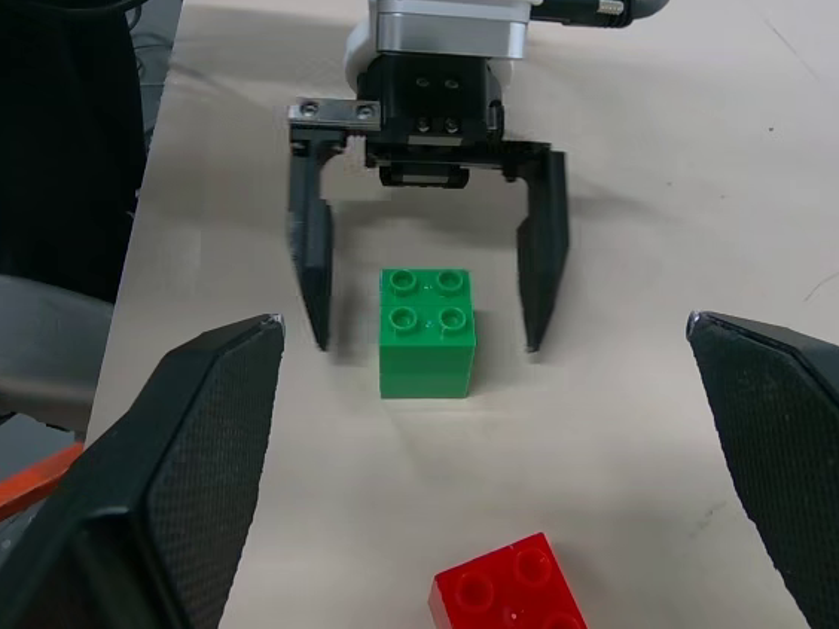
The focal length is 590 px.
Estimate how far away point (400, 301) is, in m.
0.191
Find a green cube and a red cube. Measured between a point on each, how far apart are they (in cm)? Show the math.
Green cube: at (427, 330), depth ~ 18.6 cm
Red cube: at (513, 594), depth ~ 14.0 cm
Offset across the image ~ 6.2 cm
Depth offset = 18.6 - 14.0 = 4.6 cm
Distance = sqrt(offset across the image**2 + depth offset**2) = sqrt(6.2**2 + 4.6**2) = 7.7 cm
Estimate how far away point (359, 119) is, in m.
0.205
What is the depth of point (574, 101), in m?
0.317
